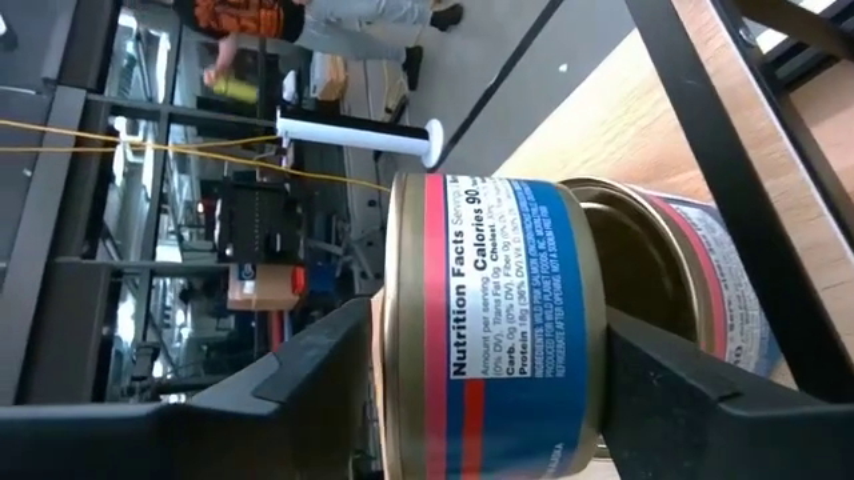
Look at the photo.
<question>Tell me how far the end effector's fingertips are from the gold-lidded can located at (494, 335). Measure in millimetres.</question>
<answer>27 mm</answer>
